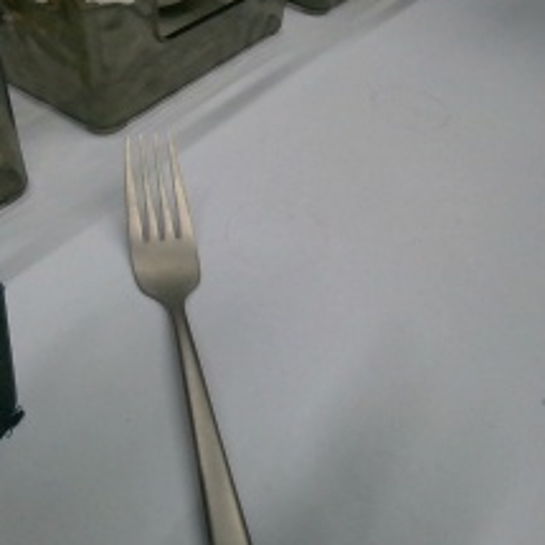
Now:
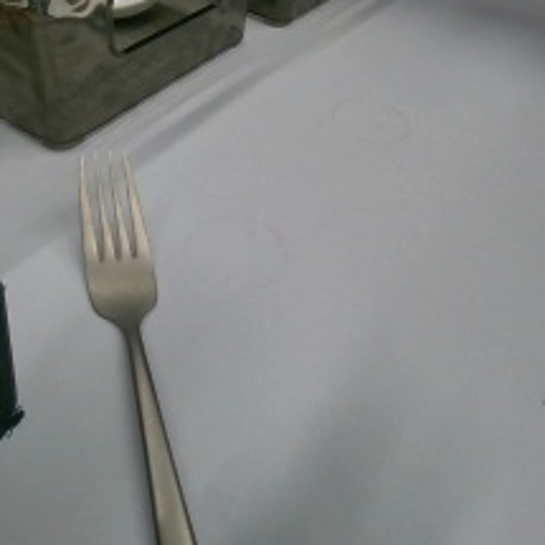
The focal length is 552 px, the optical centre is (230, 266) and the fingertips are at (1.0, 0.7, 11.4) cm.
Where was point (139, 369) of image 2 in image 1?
[185, 345]
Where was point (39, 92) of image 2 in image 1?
[84, 78]
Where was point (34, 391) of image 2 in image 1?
[68, 371]
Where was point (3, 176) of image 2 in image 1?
[49, 158]
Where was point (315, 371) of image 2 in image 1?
[354, 354]
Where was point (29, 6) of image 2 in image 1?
out of view
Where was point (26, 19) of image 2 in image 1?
[75, 5]
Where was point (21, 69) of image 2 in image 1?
[68, 55]
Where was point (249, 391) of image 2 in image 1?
[291, 371]
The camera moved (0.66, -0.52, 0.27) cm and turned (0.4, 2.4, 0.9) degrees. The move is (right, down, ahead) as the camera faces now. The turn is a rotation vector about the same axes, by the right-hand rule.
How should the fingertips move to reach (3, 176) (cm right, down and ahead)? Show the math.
Same point in image 1: (49, 158)
Lens distortion: small
Corrected for the turn = (49, 158) rotated by (-0.4, -2.4, -0.9) degrees = (22, 163)
Shift in x = 22 − 3 = 19 px
Pixels from centre = 22 − 230 = -208 px
Depth = (focal length × move right − pixels from centre × move ahead) / shift = (552 × 0.66 − (-208) × 0.27) / 19 = (364.32 − (-56.16)) / 19 = 420.48 / 19 = 22.1 cm
Right of the camera = (x − centre x) × depth / focal length = (3 − 230) × 22.1 / 552 = -9.1 cm
Down from the camera = (y − centre y) × depth / focal length = (176 − 266) × 22.1 / 552 = -3.6 cm
Offset = (right, down, depth) − fingertips = (-9.1, -3.6, 22.1) − (1.0, 0.7, 11.4) = (-10.1, -4.3, 10.7) cm
Between the fingers? no
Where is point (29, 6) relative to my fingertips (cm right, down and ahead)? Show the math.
Same point in image 1: out of view, so can't triangulate
Depth by eye ≈ 19.6 cm
Right of the camera = (x − centre x) × depth / focal length = (29 − 230) × 19.6 / 552 = -7.1 cm
Down from the camera = (y − centre y) × depth / focal length = (6 − 266) × 19.6 / 552 = -9.2 cm
Offset = (right, down, depth) − fingertips = (-7.1, -9.2, 19.6) − (1.0, 0.7, 11.4) = (-8.1, -9.9, 8.2) cm
Between the fingers? no
